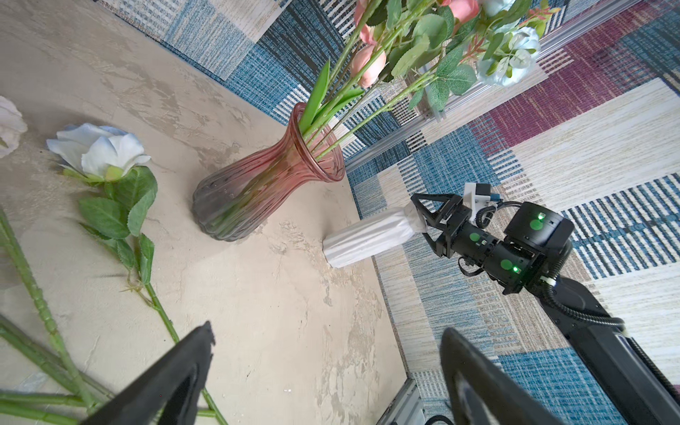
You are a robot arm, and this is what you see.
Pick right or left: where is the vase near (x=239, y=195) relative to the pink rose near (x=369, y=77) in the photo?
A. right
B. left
B
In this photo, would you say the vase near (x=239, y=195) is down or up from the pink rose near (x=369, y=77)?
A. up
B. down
B
